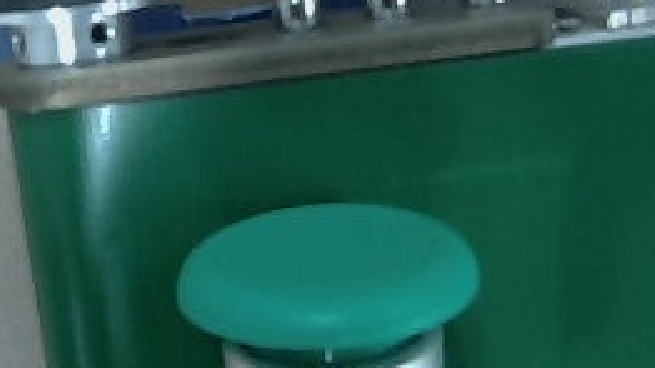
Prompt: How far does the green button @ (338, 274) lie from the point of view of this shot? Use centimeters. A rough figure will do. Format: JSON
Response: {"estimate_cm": 16}

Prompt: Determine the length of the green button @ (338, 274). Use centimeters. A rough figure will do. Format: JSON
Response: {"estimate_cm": 4}

